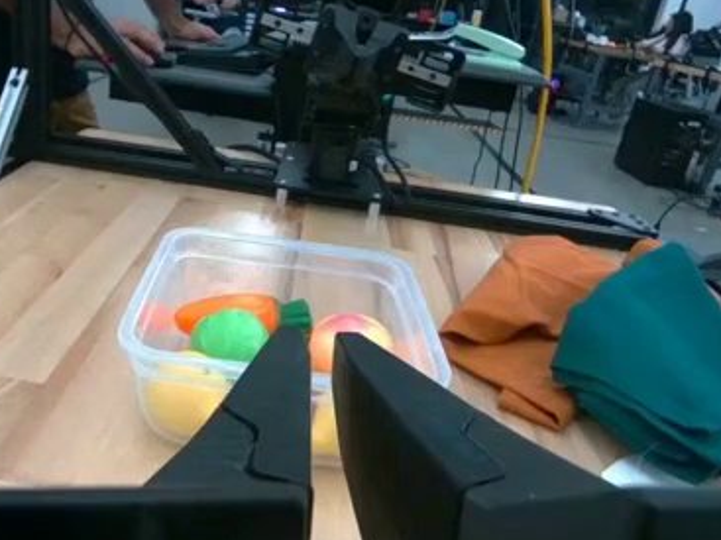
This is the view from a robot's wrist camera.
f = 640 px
ok so the surface at <309, 218> and the surface at <65, 224>, which one is further away from the camera in this shot
Reply in plain English.
Comparing the surface at <309, 218> with the surface at <65, 224>, the object at greater depth is the surface at <309, 218>.
How far does the surface at <63, 246> lie from the point of view of this shot (mm)? Reply in plain English.
In camera coordinates, the surface at <63, 246> has a depth of 522 millimeters.
How far is the surface at <166, 321> from the surface at <309, 218> (mm)? Reply in plain English.
The distance from the surface at <166, 321> to the surface at <309, 218> is 322 millimeters.
Find the difference in distance from the camera, the surface at <590, 385> versus the surface at <18, 425>. Use mm. Reply in plain English.
From the viewpoint, the surface at <590, 385> is farther than the surface at <18, 425> by approximately 107 millimeters.
depth from camera for the surface at <166, 321>
Use mm. Reply in plain English.
The camera sees the surface at <166, 321> at a depth of 396 millimeters.
